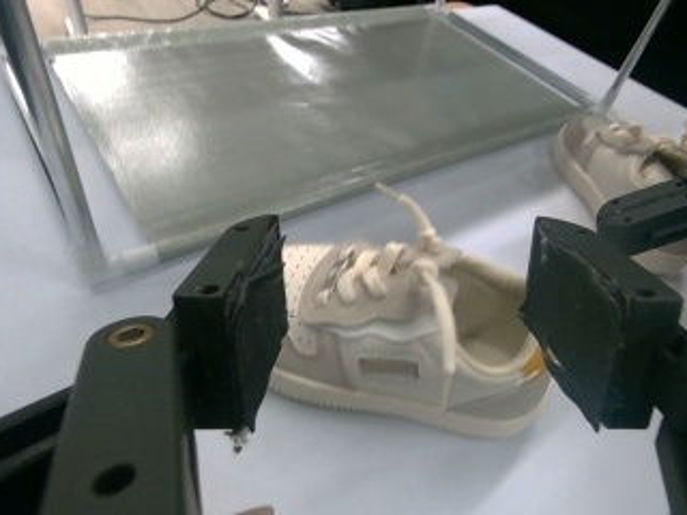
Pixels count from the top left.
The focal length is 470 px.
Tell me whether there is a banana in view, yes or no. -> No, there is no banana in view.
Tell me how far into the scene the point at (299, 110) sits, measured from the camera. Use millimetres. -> 381 mm
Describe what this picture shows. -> A black robotic gripper is positioned around a beige lace-up shoe on a white surface, with another similar shoe to the right and a rack with a translucent, greyish shelf behind.
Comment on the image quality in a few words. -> Slightly blurry, with bright glare spots.
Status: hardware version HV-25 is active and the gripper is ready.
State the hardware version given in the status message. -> The hardware version is HV-25.
